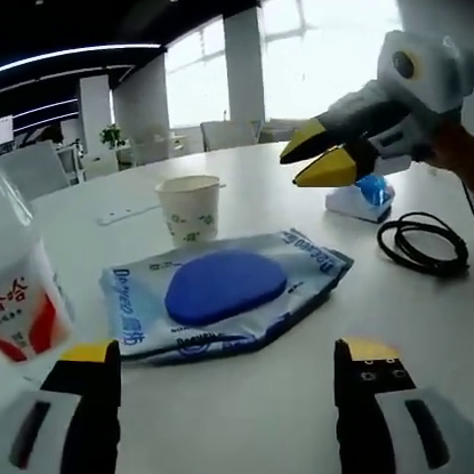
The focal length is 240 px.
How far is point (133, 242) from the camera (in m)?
0.322
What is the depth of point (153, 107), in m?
4.480
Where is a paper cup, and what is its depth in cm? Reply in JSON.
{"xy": [187, 198], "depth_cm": 23.8}
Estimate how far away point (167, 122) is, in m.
4.351
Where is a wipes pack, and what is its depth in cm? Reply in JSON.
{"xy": [137, 286], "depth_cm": 20.4}
